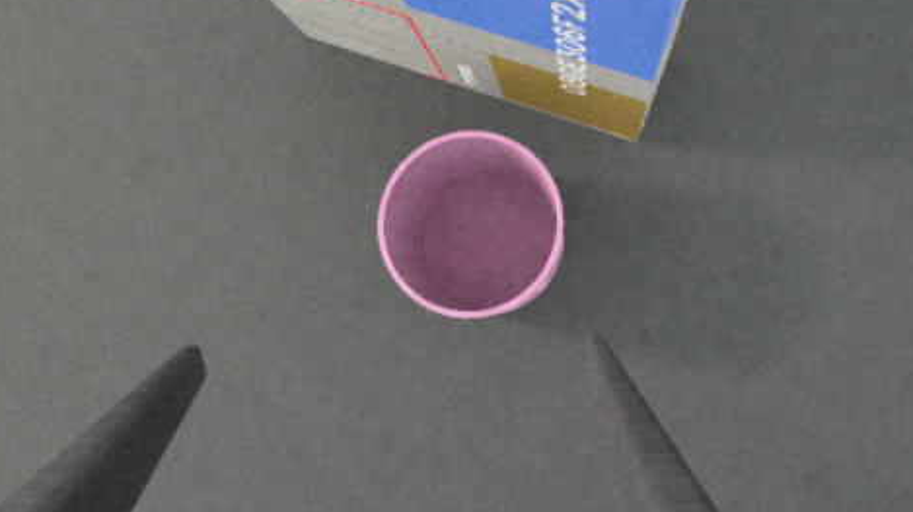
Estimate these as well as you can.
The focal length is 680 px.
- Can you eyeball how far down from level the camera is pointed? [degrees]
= 78
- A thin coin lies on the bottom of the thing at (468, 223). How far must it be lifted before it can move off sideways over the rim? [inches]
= 1.5
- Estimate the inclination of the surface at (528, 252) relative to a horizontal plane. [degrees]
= 0
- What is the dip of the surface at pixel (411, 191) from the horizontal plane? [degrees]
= 88
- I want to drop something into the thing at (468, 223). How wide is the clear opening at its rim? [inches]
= 1.8
